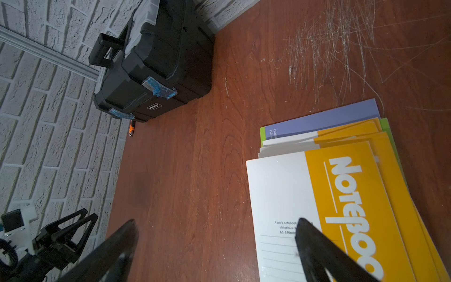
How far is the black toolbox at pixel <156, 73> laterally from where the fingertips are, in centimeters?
13.0 centimeters to the left, approximately.
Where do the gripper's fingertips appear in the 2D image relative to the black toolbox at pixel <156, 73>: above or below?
In the 2D image, the gripper's fingertips are below the black toolbox at pixel <156, 73>.
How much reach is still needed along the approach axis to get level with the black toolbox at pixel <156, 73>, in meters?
Approximately 0.282 meters.
